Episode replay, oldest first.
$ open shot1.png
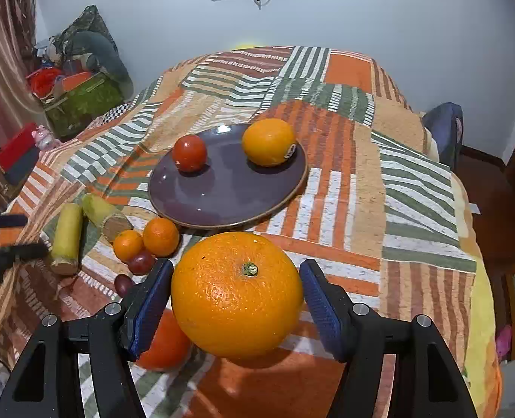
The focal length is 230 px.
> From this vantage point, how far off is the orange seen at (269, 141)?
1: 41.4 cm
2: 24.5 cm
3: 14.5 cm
2: 24.5 cm
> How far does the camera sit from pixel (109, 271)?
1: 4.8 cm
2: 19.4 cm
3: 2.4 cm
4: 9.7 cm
2: 19.4 cm
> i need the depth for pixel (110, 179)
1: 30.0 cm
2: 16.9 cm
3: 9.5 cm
1: 30.0 cm
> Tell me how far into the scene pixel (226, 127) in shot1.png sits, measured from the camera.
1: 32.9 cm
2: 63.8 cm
1: 32.9 cm
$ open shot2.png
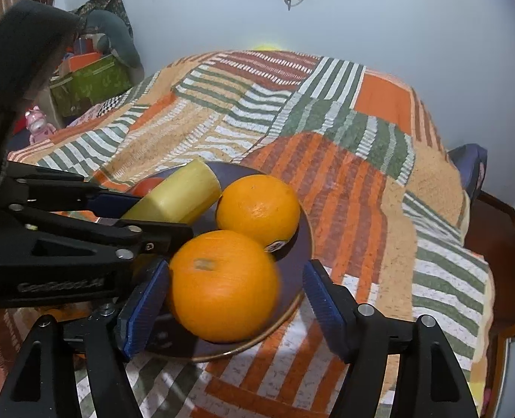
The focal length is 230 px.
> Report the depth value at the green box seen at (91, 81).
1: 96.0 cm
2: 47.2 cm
1: 96.0 cm
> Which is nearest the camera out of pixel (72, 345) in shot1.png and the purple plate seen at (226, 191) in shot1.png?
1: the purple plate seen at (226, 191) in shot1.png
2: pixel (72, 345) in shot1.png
2: pixel (72, 345) in shot1.png
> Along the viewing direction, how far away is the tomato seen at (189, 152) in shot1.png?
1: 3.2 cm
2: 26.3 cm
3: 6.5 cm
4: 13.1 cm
2: 26.3 cm
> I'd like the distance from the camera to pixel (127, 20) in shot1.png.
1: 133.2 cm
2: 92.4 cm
2: 92.4 cm
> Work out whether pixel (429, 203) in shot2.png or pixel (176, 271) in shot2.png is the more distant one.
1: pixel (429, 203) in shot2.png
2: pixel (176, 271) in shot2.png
1: pixel (429, 203) in shot2.png
